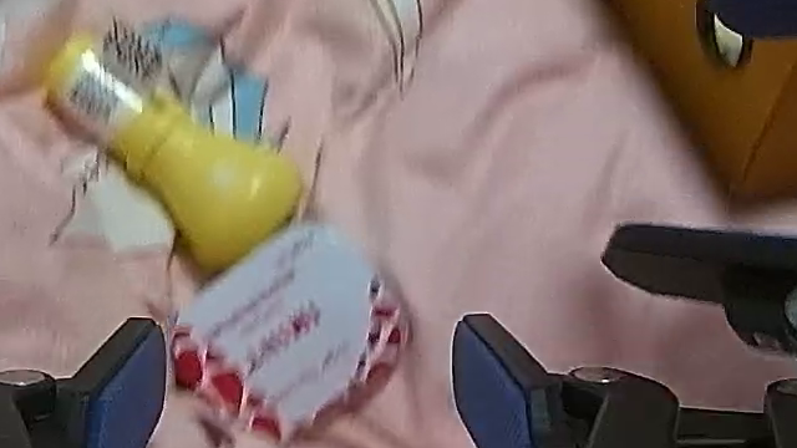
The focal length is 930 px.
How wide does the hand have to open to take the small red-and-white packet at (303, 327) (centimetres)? ~6.2 centimetres
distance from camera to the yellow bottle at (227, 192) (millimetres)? ~265 millimetres
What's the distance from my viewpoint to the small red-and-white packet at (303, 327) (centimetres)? ~25.0 centimetres
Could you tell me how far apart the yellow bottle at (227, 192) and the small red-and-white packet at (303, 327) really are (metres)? ~0.045 metres
